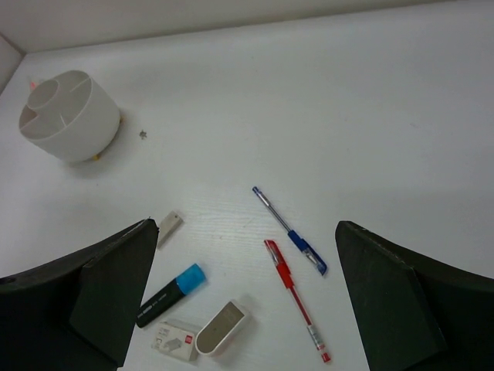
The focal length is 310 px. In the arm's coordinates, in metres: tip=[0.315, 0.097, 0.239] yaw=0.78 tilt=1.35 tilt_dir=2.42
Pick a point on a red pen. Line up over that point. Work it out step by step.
Red pen: at (282, 267)
Going straight down, the gripper lands at: (303, 295)
Offset right in the image: about -0.023 m
Offset up in the image: about 0.032 m
Image right, in the arm's axes = (cos(yaw), sin(yaw)) = (cos(0.78), sin(0.78)) = (0.711, 0.703)
Image up, in the arm's axes = (-sin(yaw), cos(yaw)) = (-0.703, 0.711)
Move = offset right * image right + offset up * image up = -0.023 * (0.711, 0.703) + 0.032 * (-0.703, 0.711) = (-0.039, 0.007) m
Goal = tip + move = (0.315, 0.097) + (-0.039, 0.007) = (0.276, 0.104) m
Length of the move = sqrt((-0.039)^2 + 0.007^2) = 0.040 m
Already lined up (within 0.02 m)? 0.040 >= 0.02, so no
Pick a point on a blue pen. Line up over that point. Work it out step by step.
Blue pen: at (304, 247)
Going straight down, the gripper lands at: (303, 295)
Offset right in the image: about 0.006 m
Offset up in the image: about 0.054 m
Image right, in the arm's axes = (cos(yaw), sin(yaw)) = (cos(0.78), sin(0.78)) = (0.711, 0.703)
Image up, in the arm's axes = (-sin(yaw), cos(yaw)) = (-0.703, 0.711)
Move = offset right * image right + offset up * image up = 0.006 * (0.711, 0.703) + 0.054 * (-0.703, 0.711) = (-0.034, 0.043) m
Goal = tip + move = (0.315, 0.097) + (-0.034, 0.043) = (0.281, 0.140) m
Length of the move = sqrt((-0.034)^2 + 0.043^2) = 0.055 m
Already lined up (within 0.02 m)? 0.055 >= 0.02, so no
